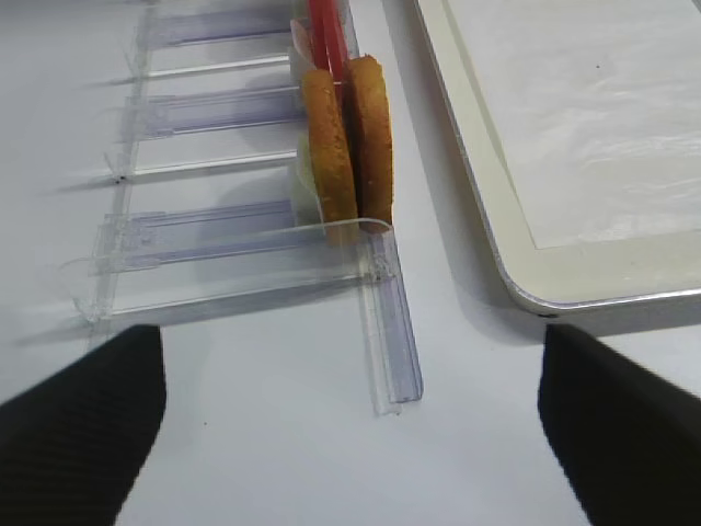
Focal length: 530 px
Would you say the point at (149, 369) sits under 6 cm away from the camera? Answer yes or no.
No.
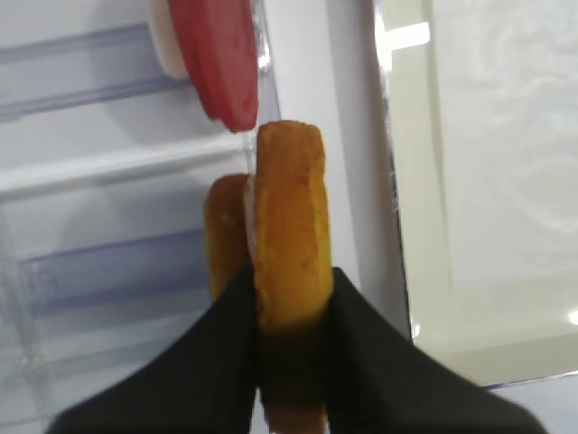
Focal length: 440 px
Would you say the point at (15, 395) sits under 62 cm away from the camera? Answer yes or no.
Yes.
